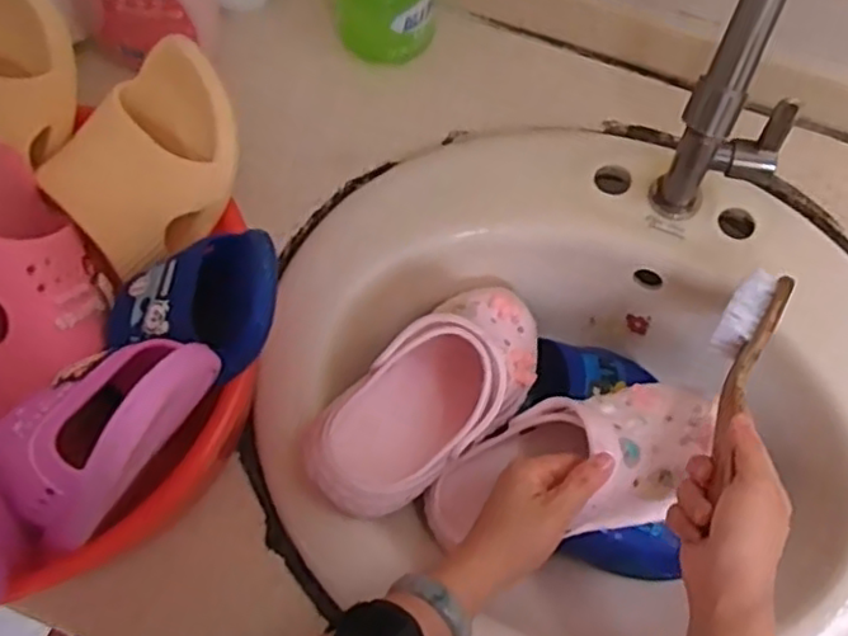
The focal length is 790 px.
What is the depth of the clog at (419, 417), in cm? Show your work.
Endpoints: (317, 491), (529, 309)
True size ≈ 20.2 cm
Size in pixels = √((529 - 317)² + (491 - 309)²) = 279 px
Distance = focal length · true size / size in pixels = 790 · 20.2 / 279 = 57.2 cm
